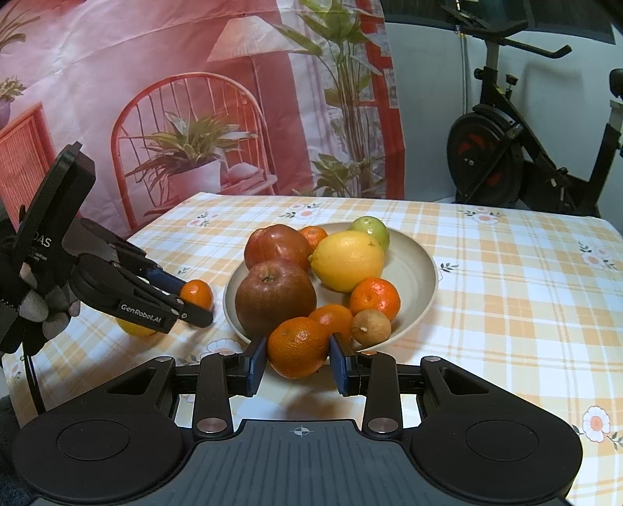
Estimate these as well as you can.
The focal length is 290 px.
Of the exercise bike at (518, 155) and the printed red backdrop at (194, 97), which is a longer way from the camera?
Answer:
the exercise bike
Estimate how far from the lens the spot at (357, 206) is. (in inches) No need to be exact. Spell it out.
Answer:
seventeen inches
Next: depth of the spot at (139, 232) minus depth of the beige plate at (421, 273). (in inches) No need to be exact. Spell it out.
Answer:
eleven inches
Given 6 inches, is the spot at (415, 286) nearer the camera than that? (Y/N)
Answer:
N
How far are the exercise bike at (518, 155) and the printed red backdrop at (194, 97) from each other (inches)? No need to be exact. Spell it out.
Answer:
forty-five inches
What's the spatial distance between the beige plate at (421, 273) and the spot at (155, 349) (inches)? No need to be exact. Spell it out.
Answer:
ten inches
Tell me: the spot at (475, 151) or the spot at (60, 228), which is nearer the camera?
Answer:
the spot at (60, 228)
